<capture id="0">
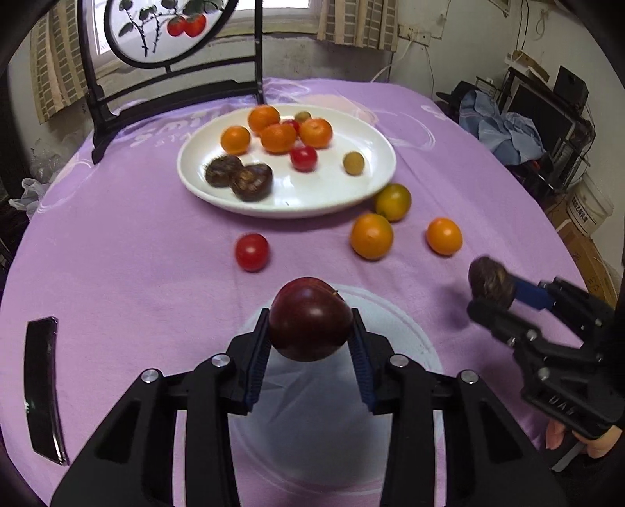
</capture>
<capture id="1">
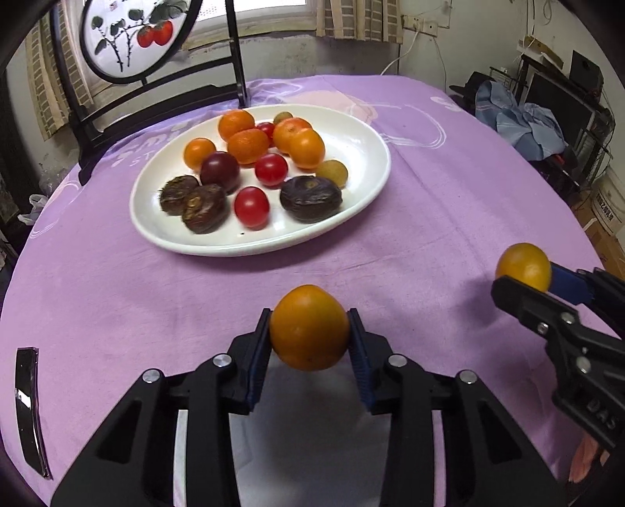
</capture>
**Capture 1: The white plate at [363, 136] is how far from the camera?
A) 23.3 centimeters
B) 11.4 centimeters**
A

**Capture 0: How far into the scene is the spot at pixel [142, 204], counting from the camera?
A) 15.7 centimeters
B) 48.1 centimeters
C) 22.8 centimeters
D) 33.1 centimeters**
C

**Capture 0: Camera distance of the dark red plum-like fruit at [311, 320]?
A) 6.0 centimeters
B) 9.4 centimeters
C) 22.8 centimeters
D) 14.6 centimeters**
B

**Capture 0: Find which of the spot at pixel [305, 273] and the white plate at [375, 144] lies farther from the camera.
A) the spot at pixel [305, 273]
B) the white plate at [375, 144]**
B

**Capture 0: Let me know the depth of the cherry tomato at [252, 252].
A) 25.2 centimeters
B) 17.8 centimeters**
B

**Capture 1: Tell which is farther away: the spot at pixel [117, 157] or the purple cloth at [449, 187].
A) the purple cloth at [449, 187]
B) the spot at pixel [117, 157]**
B

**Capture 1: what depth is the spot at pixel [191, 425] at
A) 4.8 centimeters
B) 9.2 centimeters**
A

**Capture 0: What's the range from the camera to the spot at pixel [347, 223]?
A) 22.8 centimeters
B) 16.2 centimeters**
A

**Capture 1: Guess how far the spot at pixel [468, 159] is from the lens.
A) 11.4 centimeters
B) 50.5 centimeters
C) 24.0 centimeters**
C

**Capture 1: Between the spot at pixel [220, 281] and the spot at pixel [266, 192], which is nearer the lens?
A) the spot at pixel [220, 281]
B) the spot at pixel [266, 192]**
A

